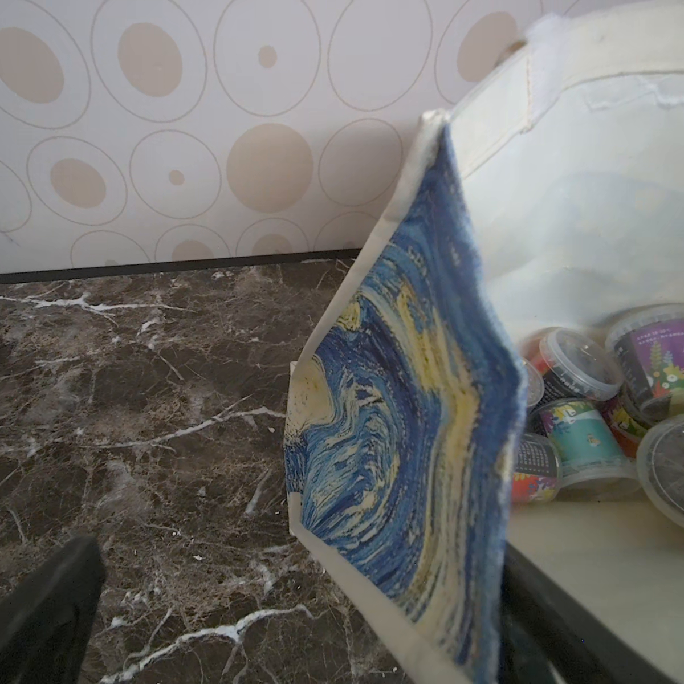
I want to know the distance between the gripper fingertips and the canvas bag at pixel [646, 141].
Options: 30 cm | 66 cm | 143 cm | 312 cm
30 cm
